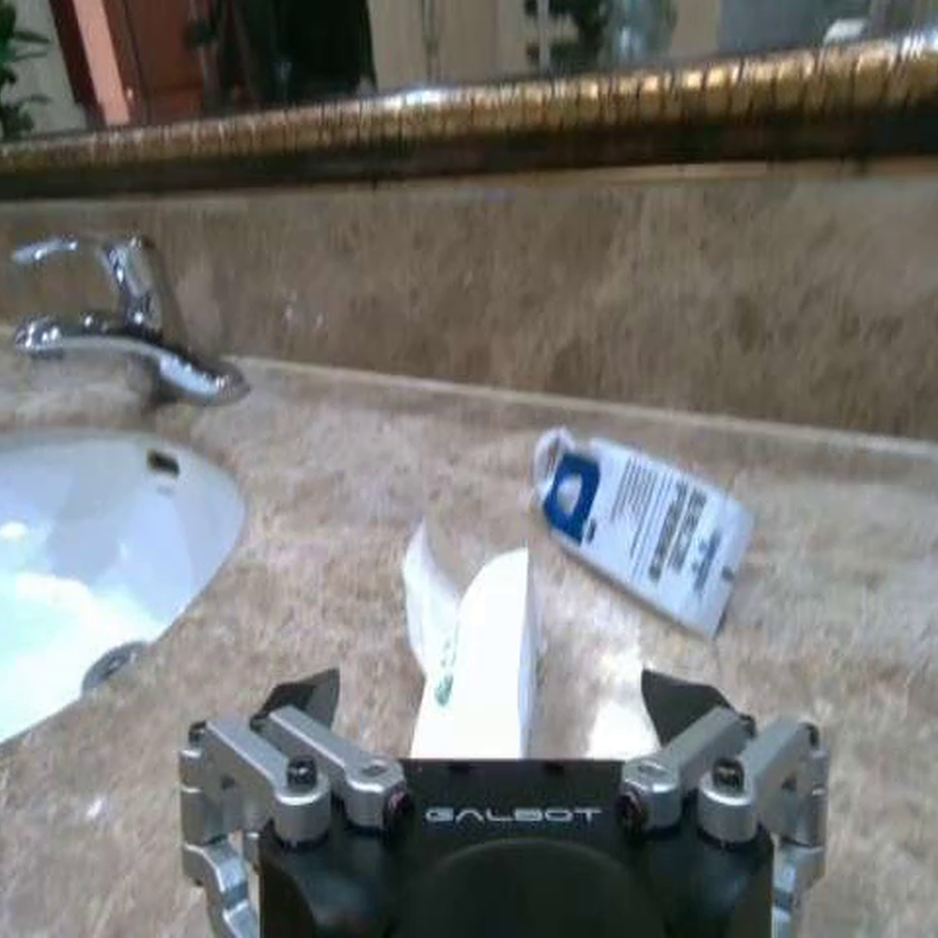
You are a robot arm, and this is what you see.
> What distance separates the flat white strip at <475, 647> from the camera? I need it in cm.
Approximately 25.5 cm
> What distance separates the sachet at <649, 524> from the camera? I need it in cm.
Approximately 32.1 cm
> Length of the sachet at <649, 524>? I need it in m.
Approximately 0.128 m
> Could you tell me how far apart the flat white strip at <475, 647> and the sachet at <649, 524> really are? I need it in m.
Approximately 0.116 m
